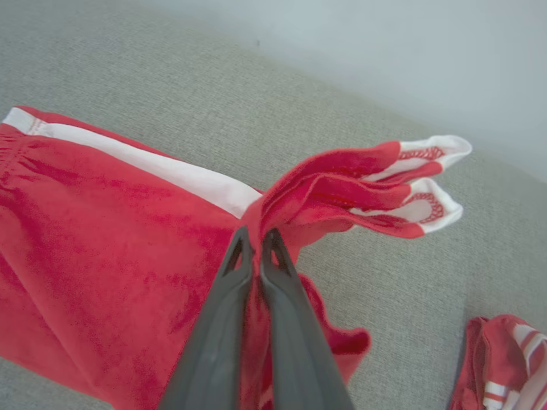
Figure out whether the spot at (133, 199) or the spot at (514, 257) is nearer the camera.
Options: the spot at (133, 199) | the spot at (514, 257)
the spot at (133, 199)

Any idea how far the spot at (510, 266) is from the spot at (514, 257) in mm?
12mm.

Taking depth into account, what's the distance between the spot at (133, 199) and the spot at (90, 332)?
Options: 42mm | 22mm | 153mm | 80mm
80mm

Quick one: depth of the spot at (383, 377)?
Options: 186mm | 303mm | 492mm
186mm

Of the spot at (90, 332) and the spot at (276, 148), which lies nearer to the camera?
Options: the spot at (276, 148) | the spot at (90, 332)
the spot at (90, 332)

